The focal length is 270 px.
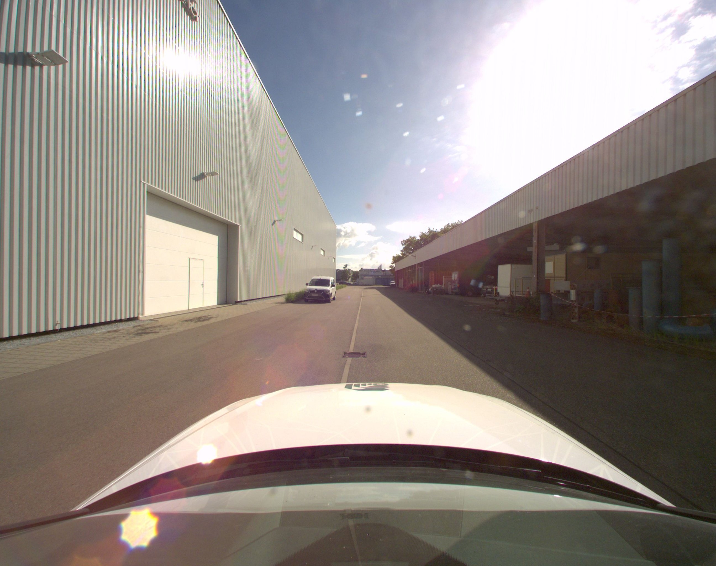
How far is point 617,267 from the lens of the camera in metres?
12.1

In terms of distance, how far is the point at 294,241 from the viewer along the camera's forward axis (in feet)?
87.8

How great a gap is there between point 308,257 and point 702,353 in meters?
31.6

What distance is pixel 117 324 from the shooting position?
7.81 meters

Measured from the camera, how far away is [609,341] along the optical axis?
6.26 meters

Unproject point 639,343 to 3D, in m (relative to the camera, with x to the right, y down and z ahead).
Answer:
(6.16, 1.37, 5.97)

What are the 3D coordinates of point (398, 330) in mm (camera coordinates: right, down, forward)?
(1105, 1501, 8323)

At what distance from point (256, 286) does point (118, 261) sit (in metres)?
9.81

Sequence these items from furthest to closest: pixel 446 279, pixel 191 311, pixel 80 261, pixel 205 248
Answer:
pixel 446 279 → pixel 205 248 → pixel 191 311 → pixel 80 261

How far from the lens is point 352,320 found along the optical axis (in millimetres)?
10644

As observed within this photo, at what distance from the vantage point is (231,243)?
15.1 metres

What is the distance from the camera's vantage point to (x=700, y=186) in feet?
33.9

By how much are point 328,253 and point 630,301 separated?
46.4 m

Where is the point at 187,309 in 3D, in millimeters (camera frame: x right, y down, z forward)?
(-7733, 1218, 11826)

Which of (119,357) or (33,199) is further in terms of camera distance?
(33,199)

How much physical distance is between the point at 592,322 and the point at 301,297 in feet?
52.9

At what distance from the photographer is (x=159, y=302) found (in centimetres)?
1020

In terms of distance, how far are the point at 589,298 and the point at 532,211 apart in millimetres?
4122

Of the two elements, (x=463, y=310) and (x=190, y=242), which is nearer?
(x=190, y=242)

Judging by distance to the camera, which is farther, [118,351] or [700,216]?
[700,216]

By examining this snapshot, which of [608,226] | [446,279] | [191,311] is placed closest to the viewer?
[191,311]

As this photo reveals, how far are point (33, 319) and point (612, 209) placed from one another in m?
22.0

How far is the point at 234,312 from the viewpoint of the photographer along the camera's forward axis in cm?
1179
